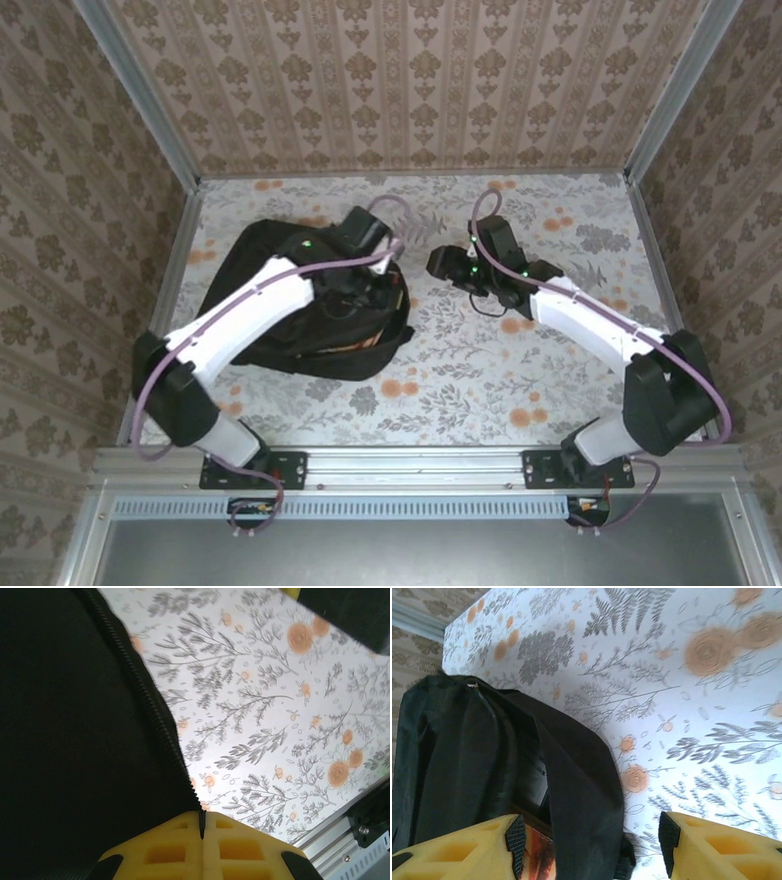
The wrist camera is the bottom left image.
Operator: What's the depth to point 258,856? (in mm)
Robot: 67
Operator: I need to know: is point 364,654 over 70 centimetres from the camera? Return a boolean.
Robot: false
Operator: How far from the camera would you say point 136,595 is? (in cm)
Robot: 25.4
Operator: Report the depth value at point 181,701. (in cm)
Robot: 28.0
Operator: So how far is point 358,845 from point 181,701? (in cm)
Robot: 36.5
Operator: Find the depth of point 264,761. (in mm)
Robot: 324
